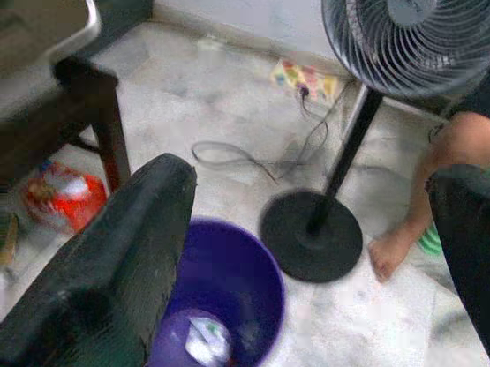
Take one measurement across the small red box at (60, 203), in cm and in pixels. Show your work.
Real size ≈ 13.4 cm
Edge pixels: (50, 225), (77, 171)
Size in the image = √((77 - 50)² + (225 - 171)²) = 60 px
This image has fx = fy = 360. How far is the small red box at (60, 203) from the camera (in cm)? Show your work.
Distance from the camera = focal length · real size / size in the image = 360 · 13.4 / 60 = 80.4 cm
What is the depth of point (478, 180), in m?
0.08
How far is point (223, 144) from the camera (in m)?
1.17
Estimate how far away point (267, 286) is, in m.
0.61
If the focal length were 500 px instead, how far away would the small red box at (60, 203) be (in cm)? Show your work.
Distance from the camera = focal length · real size / size in the image = 500 · 13.4 / 60 = 111.7 cm
